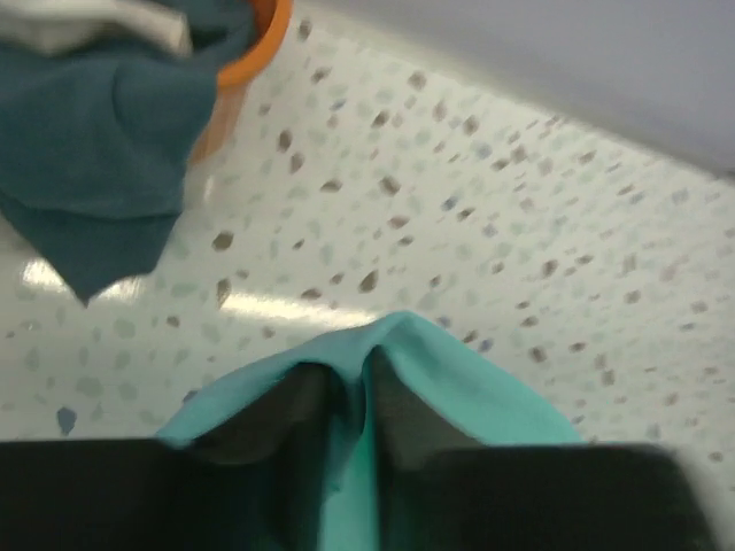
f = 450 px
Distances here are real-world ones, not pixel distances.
> I want to know how far the spot at pixel (165, 379) is from the spot at pixel (530, 157). Reply in plain English.
18.0in or so.
> Which one is closer to the lens, the spot at pixel (64, 428) or the spot at pixel (338, 36), in this image? Reply in plain English.
Pretty sure it's the spot at pixel (64, 428).
> I need to know which of the spot at pixel (538, 204) and the spot at pixel (165, 379) is farther from the camera. Reply in plain English.
The spot at pixel (538, 204) is deeper.
> Estimate the distance between the camera and the spot at pixel (261, 400). Reply in plain English.
Roughly 3.8in.
